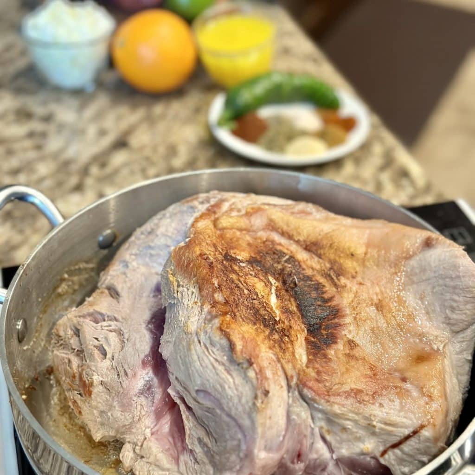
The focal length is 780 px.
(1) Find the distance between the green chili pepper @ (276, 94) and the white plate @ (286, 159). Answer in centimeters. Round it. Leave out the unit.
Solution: 10
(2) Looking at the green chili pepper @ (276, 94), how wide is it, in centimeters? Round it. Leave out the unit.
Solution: 3
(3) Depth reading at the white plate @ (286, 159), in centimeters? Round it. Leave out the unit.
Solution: 72
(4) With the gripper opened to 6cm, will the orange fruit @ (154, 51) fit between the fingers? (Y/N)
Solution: N
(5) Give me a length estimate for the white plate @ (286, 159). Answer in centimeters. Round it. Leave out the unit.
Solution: 15
